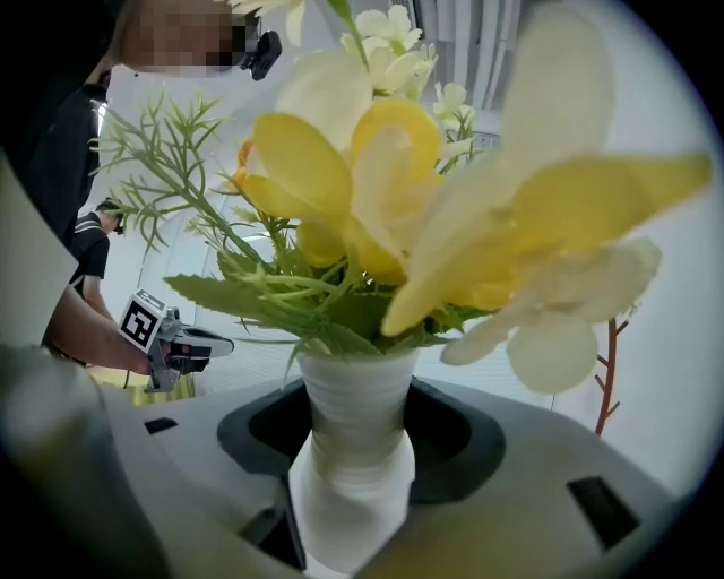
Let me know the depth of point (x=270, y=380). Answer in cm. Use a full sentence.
Point (x=270, y=380) is at a depth of 72.4 centimetres.
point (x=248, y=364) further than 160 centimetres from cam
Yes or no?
no
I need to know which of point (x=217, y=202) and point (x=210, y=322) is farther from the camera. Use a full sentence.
When point (x=217, y=202) and point (x=210, y=322) are compared by camera distance, the farther is point (x=217, y=202).
